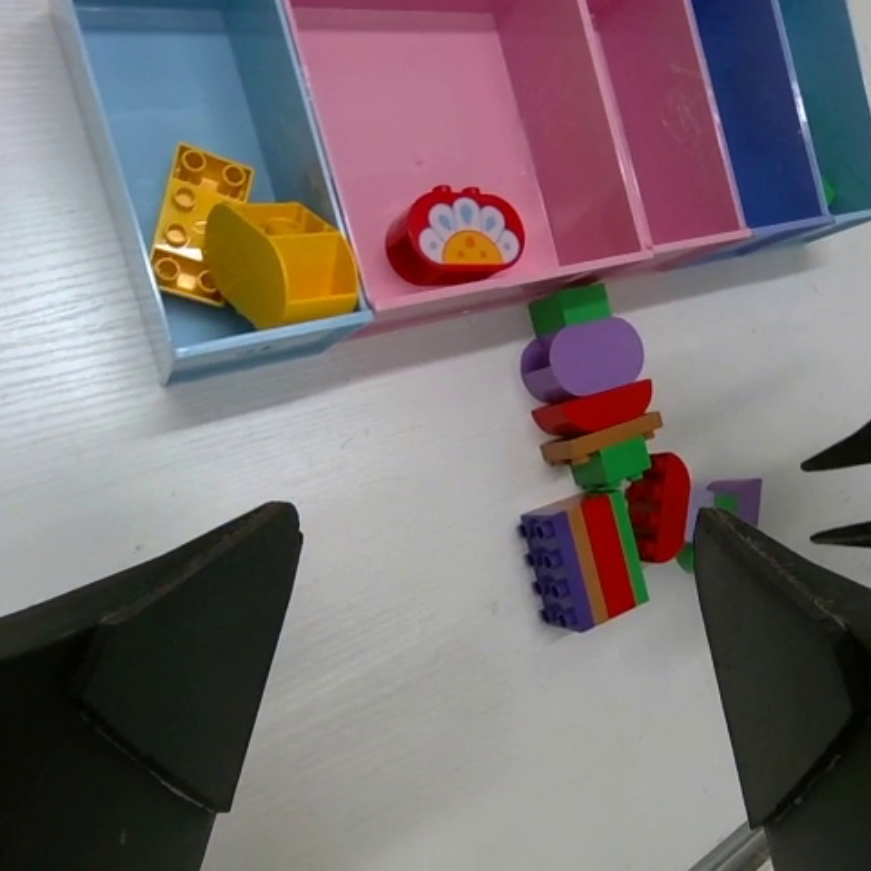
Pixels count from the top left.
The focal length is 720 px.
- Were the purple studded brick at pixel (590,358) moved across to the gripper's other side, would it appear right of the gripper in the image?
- no
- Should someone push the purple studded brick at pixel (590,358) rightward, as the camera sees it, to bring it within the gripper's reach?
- no
